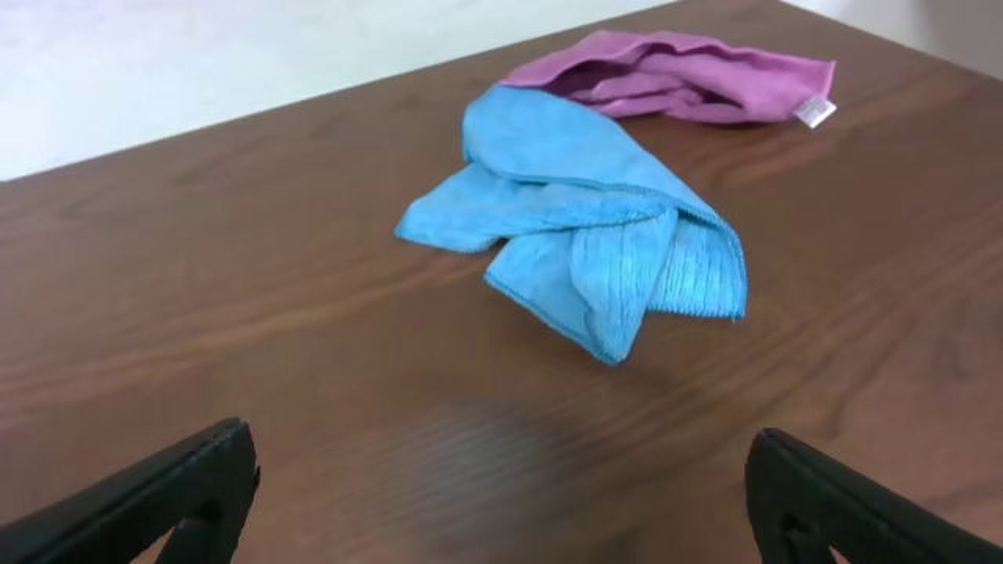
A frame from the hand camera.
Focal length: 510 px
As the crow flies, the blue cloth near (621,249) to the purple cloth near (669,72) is 20 centimeters.
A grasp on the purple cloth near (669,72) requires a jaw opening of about 6 centimeters.
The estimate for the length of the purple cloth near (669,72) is 25 centimeters.
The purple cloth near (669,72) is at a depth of 41 centimeters.
